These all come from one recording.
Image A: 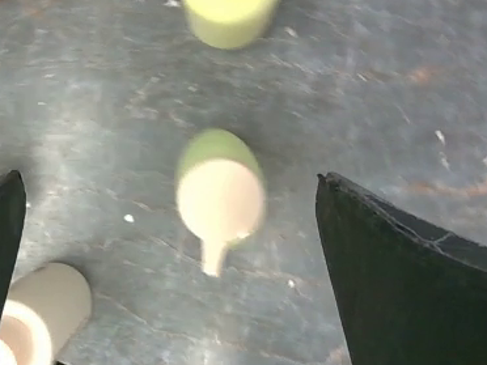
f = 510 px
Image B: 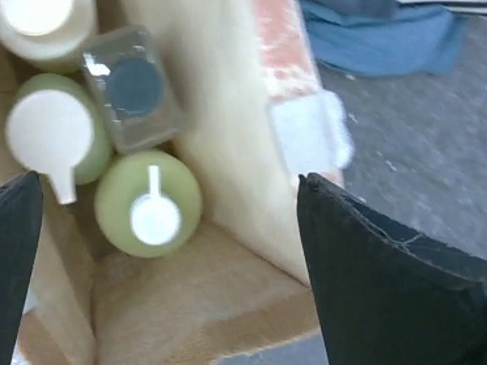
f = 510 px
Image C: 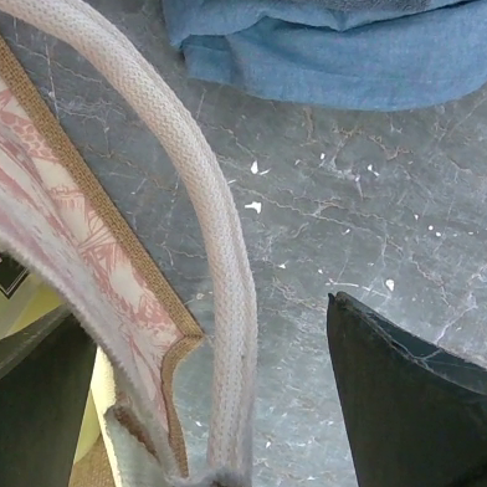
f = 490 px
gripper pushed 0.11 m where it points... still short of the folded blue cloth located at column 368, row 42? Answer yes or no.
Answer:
yes
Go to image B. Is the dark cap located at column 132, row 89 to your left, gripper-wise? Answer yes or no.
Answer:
yes
